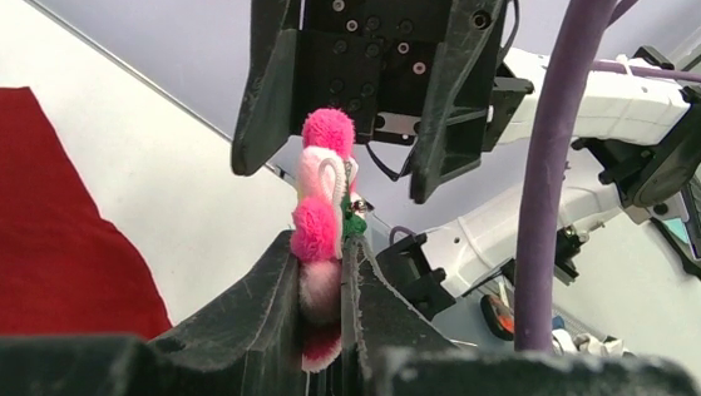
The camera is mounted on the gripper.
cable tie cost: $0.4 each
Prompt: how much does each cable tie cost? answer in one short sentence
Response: each cable tie costs $0.4.

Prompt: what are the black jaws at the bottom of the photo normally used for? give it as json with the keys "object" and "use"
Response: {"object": "gripper jaws", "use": "grasping and holding things"}

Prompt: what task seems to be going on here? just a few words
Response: robot grippers handling a fuzzy item

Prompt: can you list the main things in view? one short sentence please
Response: there are black robot grippers, white robot arm parts, a fuzzy pink and white item, a purple cable and a red cloth.

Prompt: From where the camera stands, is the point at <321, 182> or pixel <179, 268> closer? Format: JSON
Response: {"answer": "point at <321, 182>"}

